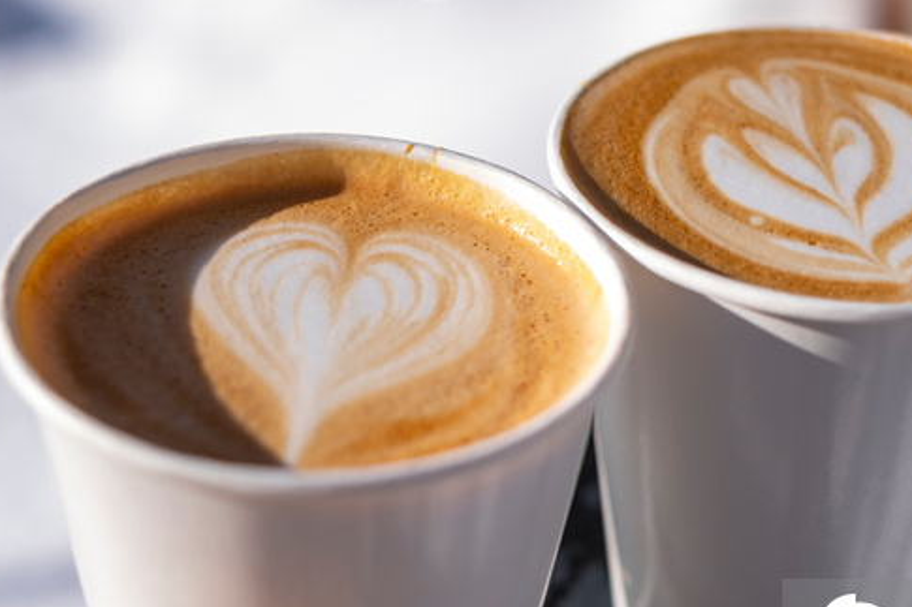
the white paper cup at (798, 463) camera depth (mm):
301
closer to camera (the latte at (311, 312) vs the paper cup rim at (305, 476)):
paper cup rim
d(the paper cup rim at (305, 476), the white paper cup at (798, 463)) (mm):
88
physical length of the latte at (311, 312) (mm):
86
